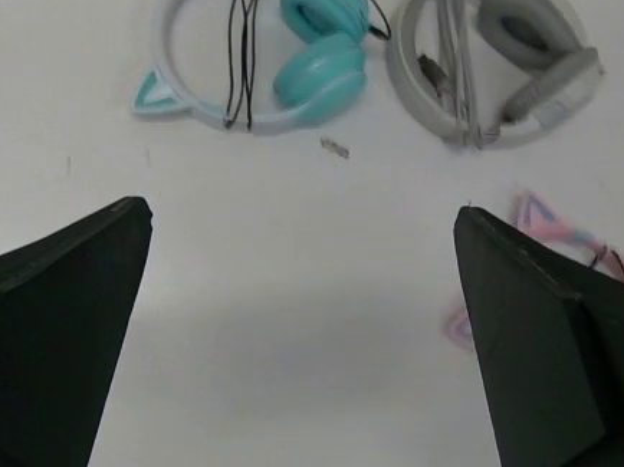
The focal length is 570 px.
From the fingertips, the distance to the cat ear at (157, 98) comes to 15 inches.
The distance from the fingertips to the teal headphones is 15 inches.
